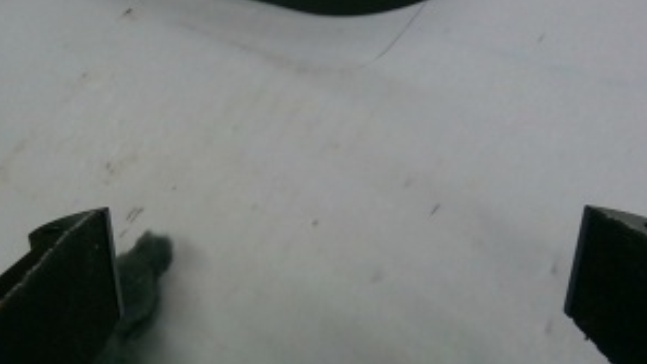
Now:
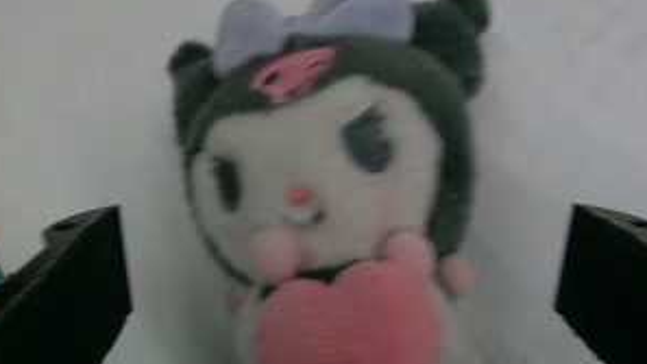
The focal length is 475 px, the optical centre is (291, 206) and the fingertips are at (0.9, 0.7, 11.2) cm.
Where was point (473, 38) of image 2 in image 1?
[153, 281]
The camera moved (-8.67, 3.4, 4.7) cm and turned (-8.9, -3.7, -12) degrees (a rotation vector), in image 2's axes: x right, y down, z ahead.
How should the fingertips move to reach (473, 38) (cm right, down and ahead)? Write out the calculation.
Same point in image 1: (153, 281)
Lens distortion: small
With the camera's turn undone = (153, 281) rotated by (8.9, 3.7, 12) degrees = (182, 180)
Disparity in x = 182 − 473 = -291 px
Pixels from centre = 182 − 291 = -109 px
Depth = (focal length × move right − pixels from centre × move ahead) / disparity = (475 × (-8.67) − (-109) × 4.7) / (-291) = (-4118.25 − (-512.3)) / (-291) = -3605.95 / (-291) = 12.4 cm
Right of the camera = (x − centre x) × depth / focal length = (473 − 291) × 12.4 / 475 = 4.8 cm
Down from the camera = (y − centre y) × depth / focal length = (38 − 206) × 12.4 / 475 = -4.4 cm
Offset = (right, down, depth) − fingertips = (4.8, -4.4, 12.4) − (0.9, 0.7, 11.2) = (3.9, -5.1, 1.2) cm
Would closing now pinch that exact spot? no
